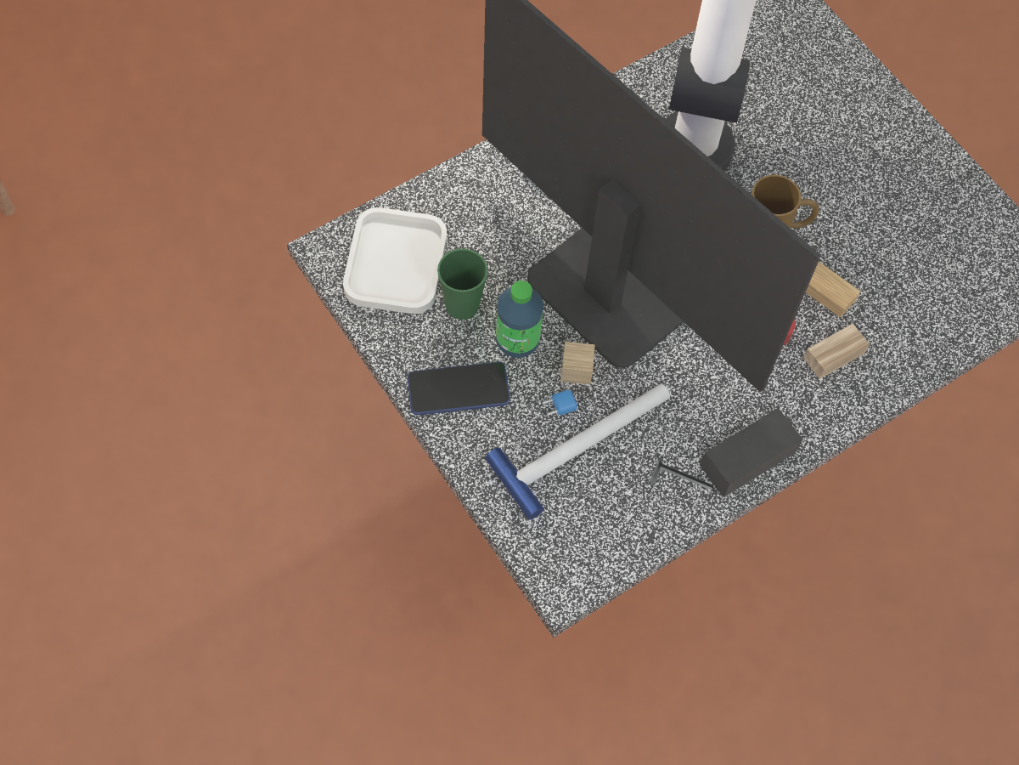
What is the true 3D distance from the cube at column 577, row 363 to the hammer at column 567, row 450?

Looks like 0.4 feet.

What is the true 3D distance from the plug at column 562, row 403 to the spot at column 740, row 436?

Looks like 0.8 feet.

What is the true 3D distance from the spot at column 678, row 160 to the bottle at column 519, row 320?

Looks like 1.2 feet.

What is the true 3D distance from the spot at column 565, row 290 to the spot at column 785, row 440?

Looks like 1.3 feet.

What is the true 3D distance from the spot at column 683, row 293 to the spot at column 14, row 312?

Looks like 5.4 feet.

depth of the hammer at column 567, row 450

I'd say 6.8 feet.

